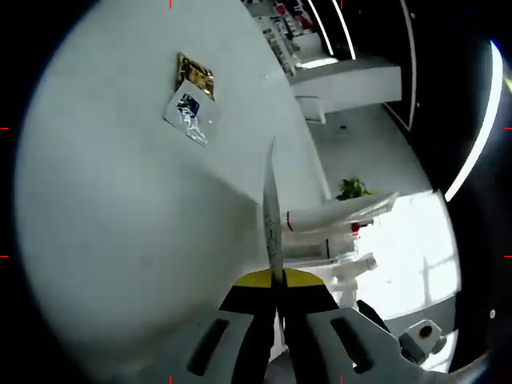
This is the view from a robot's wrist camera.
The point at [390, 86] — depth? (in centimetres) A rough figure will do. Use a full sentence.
From where the picture was taken, the point at [390, 86] is about 180 cm away.
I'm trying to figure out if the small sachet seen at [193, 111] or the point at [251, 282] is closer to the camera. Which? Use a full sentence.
Of the small sachet seen at [193, 111] and the point at [251, 282], the shallower in depth is the point at [251, 282].
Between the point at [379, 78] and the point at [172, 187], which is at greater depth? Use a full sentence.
From the camera's viewpoint, the farther of the point at [379, 78] and the point at [172, 187] is the point at [379, 78].
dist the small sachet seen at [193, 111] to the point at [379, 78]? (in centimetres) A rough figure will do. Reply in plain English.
Straight-line distance, the small sachet seen at [193, 111] to the point at [379, 78]: 294 cm.
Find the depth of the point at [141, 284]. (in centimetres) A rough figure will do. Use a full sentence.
Along the camera's viewing axis, the point at [141, 284] is 7 cm out.
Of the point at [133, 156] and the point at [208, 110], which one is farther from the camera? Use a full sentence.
In terms of distance to the camera, between the point at [208, 110] and the point at [133, 156] the larger belongs to the point at [208, 110].
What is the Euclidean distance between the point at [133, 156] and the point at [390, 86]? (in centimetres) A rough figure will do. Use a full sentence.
A straight line from the point at [133, 156] to the point at [390, 86] would be 316 cm long.
